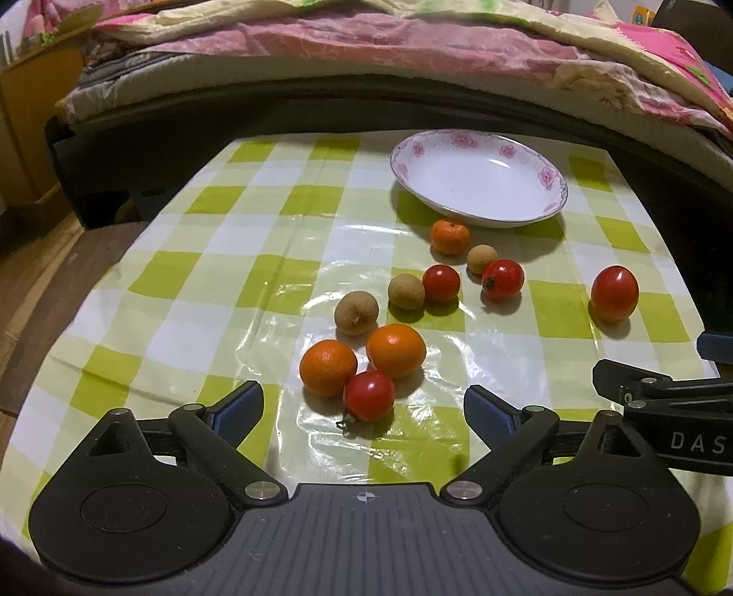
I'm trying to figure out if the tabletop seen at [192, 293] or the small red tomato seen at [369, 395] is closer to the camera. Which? small red tomato
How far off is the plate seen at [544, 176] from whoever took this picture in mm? 315
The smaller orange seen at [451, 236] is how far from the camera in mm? 261
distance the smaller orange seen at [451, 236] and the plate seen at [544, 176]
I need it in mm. 162
